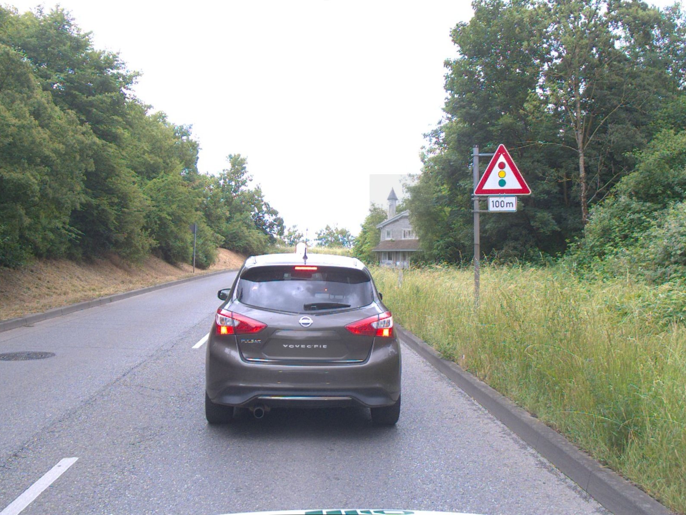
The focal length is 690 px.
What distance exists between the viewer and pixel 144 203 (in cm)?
2972

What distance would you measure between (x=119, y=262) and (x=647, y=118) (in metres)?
25.1

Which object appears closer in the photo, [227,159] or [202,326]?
[202,326]

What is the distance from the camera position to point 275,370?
5.66 meters

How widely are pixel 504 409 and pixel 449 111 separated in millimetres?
29817

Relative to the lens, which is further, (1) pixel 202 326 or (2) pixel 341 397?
(1) pixel 202 326

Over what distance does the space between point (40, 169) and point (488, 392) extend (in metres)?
11.7

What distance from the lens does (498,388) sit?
7399 millimetres

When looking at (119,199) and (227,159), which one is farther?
(227,159)

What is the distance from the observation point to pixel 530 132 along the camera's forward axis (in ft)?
98.5

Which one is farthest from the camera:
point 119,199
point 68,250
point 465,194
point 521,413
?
point 465,194

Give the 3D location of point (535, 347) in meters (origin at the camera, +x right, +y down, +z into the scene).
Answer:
(1.96, 0.87, 7.12)

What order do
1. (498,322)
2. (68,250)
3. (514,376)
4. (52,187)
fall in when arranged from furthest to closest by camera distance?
(68,250) > (52,187) > (498,322) > (514,376)

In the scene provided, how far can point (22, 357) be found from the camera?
32.2 feet

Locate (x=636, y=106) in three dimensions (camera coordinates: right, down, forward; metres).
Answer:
(13.64, -6.68, 32.55)

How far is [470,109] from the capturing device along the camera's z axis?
3017 centimetres

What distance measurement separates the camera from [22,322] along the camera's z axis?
13.1m

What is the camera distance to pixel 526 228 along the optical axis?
35304 mm

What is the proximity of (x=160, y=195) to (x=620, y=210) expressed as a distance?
67.8ft

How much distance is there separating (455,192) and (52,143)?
21.4m

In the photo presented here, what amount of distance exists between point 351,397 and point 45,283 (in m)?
16.9

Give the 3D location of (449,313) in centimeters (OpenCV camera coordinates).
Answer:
(155, 79, 1016)

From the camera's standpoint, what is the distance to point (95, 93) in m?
25.1
